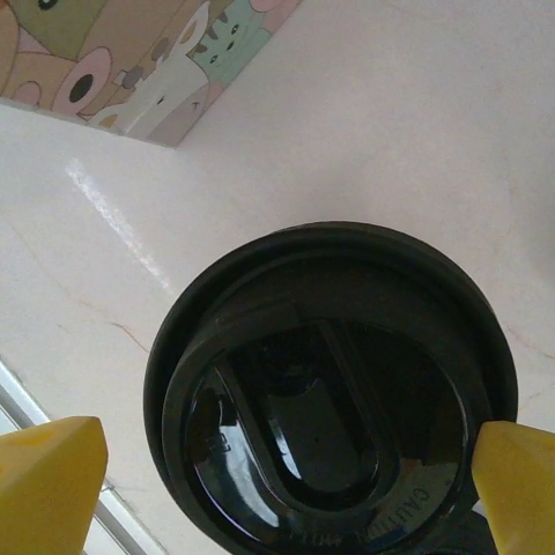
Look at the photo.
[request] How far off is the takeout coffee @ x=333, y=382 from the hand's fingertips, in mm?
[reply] 16 mm.
